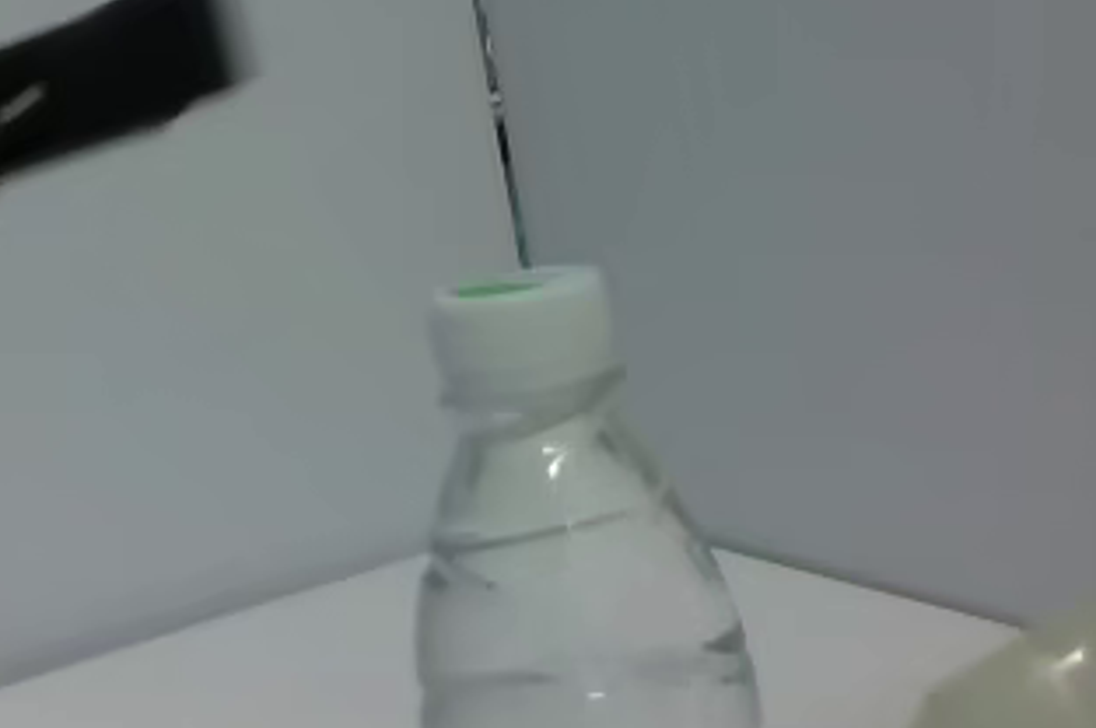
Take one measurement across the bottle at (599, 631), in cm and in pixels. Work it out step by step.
Real span ~ 5.5 cm
Endpoints: (420, 661), (734, 609)
Span in pixels = sqrt((734 - 420)**2 + (661 - 609)**2) = 318 px
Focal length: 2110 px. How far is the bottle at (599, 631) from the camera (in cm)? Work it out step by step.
Depth = focal length * real span / span in pixels = 2110 * 5.5 / 318 = 36.5 cm
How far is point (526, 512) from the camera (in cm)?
35.8
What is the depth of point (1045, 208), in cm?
63.1
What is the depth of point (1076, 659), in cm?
50.5
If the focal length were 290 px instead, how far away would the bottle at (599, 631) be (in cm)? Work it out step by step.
Depth = focal length * real span / span in pixels = 290 * 5.5 / 318 = 5.0 cm
